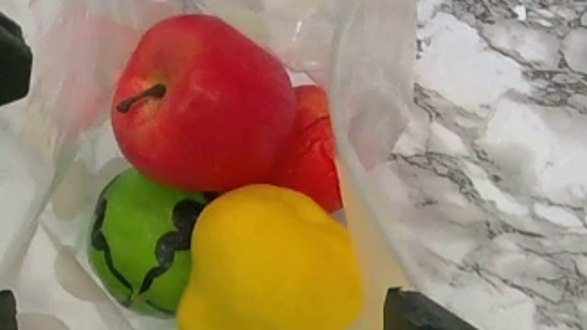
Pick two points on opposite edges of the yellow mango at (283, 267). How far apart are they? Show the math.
Physical size ≈ 6.6 cm
Endpoints: (189, 280), (355, 258)
Size in pixels = sqrt((355 - 189)^2 + (280 - 258)^2) = 167 px
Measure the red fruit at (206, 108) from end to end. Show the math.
Physical size ≈ 7.4 cm
Endpoints: (123, 70), (283, 143)
Size in pixels = sqrt((283 - 123)^2 + (143 - 70)^2) = 176 px
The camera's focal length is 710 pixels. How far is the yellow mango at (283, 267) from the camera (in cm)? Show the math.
Distance = focal length * physical size / size in pixels = 710 * 6.6 / 167 = 28.1 cm
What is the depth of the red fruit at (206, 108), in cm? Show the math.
Distance = focal length * physical size / size in pixels = 710 * 7.4 / 176 = 29.9 cm
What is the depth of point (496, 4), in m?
0.377
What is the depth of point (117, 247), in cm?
31.7
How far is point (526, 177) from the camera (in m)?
0.362
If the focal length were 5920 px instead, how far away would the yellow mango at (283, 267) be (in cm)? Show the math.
Distance = focal length * physical size / size in pixels = 5920 * 6.6 / 167 = 234.0 cm
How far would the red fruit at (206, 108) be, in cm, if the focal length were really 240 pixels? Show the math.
Distance = focal length * physical size / size in pixels = 240 * 7.4 / 176 = 10.1 cm
